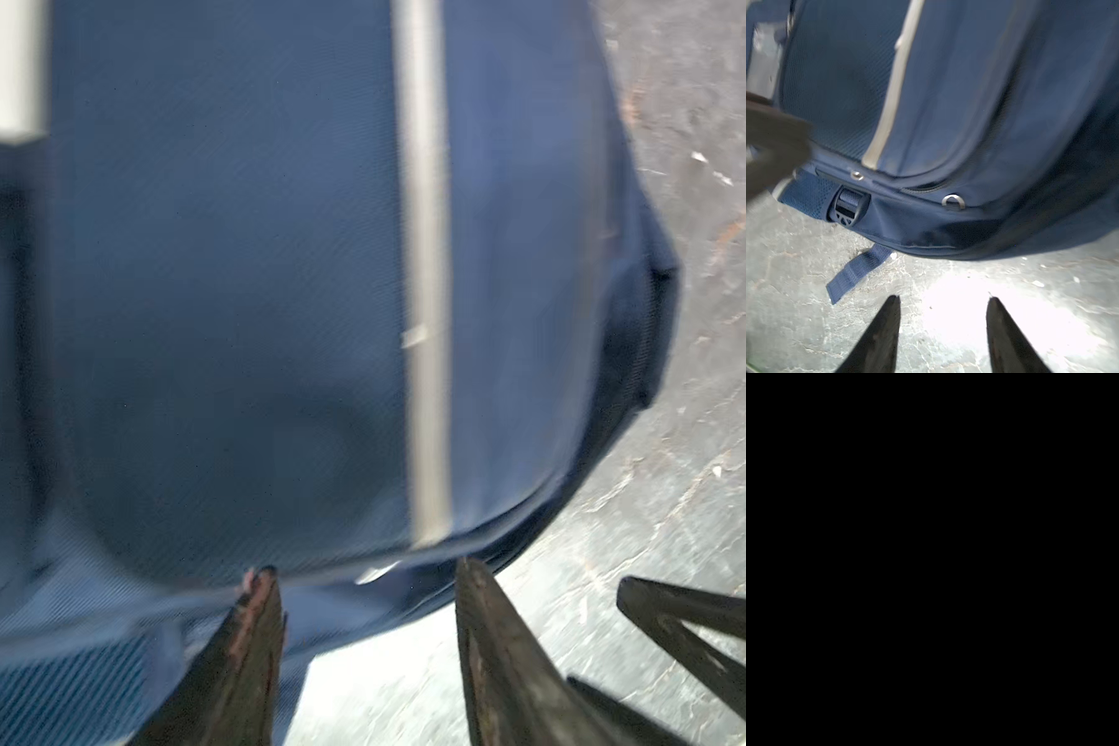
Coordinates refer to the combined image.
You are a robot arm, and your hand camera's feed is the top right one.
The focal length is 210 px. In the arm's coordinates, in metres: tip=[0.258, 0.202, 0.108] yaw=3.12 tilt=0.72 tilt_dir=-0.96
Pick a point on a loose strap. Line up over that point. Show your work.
Loose strap: at (857, 268)
Spot straight below the gripper: (994, 258)
Gap right in the picture ≈ -0.157 m
Gap up in the picture ≈ -0.024 m
Picture right, in the arm's axes = (cos(yaw), sin(yaw)) = (cos(3.12), sin(3.12)) = (-1.000, 0.022)
Picture up, in the arm's axes = (-sin(yaw), cos(yaw)) = (-0.022, -1.000)
Move = gap right × picture right + gap up × picture up = -0.157 × (-1.000, 0.022) + (-0.024) × (-0.022, -1.000) = (0.158, 0.021) m
New position = tip + move = (0.258, 0.202) + (0.158, 0.021) = (0.416, 0.223) m
Length of the move = √(0.158² + 0.021²) = 0.159 m
Lined up before moving (within 0.02 m)? 0.159 ≥ 0.02, so no
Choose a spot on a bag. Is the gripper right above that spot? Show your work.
Bag: at (980, 112)
Spot straight below the gripper: (994, 258)
Gap right in the picture ≈ 0.016 m (measured in the arm's xy plane; from this camera angle, the point appears left of the landing spot)
Gap up in the picture ≈ 0.086 m
Picture right, in the arm's axes = (cos(yaw), sin(yaw)) = (cos(3.12), sin(3.12)) = (-1.000, 0.022)
Picture up, in the arm's axes = (-sin(yaw), cos(yaw)) = (-0.022, -1.000)
Move = gap right × picture right + gap up × picture up = 0.016 × (-1.000, 0.022) + 0.086 × (-0.022, -1.000) = (-0.018, -0.086) m
New position = tip + move = (0.258, 0.202) + (-0.018, -0.086) = (0.240, 0.116) m
Length of the move = √((-0.018)² + (-0.086)²) = 0.088 m
Lined up (within 0.02 m)? 0.088 ≥ 0.02, so no
